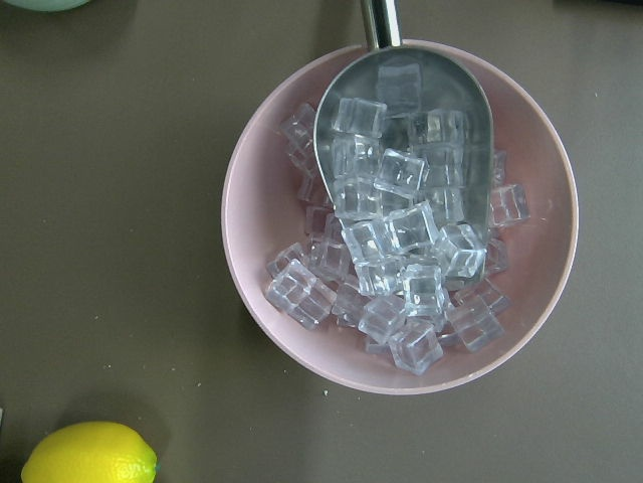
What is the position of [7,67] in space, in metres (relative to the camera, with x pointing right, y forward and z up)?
(-0.262, 0.383, 0.143)

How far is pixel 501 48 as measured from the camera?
14.13 inches

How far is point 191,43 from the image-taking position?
37.4 cm

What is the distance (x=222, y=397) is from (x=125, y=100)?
0.820ft

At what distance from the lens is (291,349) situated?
263 mm

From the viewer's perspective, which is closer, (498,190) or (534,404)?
(498,190)

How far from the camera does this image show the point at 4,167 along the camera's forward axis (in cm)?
38.0

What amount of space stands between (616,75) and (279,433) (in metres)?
0.374

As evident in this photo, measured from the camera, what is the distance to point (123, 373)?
366 millimetres

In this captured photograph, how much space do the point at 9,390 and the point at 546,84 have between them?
486 millimetres

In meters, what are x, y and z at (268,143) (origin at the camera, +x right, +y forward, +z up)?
(-0.034, 0.293, 0.061)

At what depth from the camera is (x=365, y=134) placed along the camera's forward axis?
0.276 metres

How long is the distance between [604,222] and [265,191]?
0.253 meters

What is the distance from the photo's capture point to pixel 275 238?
1.062 ft

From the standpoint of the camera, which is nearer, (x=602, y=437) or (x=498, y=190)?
(x=498, y=190)

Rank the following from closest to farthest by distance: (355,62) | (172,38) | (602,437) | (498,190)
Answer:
1. (355,62)
2. (498,190)
3. (602,437)
4. (172,38)

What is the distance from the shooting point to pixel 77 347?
1.211 feet

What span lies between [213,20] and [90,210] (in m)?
0.182

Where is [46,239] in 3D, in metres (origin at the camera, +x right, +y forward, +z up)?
(-0.223, 0.375, 0.000)

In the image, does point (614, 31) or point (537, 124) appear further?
point (614, 31)

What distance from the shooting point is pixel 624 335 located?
343mm

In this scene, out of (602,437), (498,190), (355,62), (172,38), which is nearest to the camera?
(355,62)

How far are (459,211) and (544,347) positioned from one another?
0.148 metres
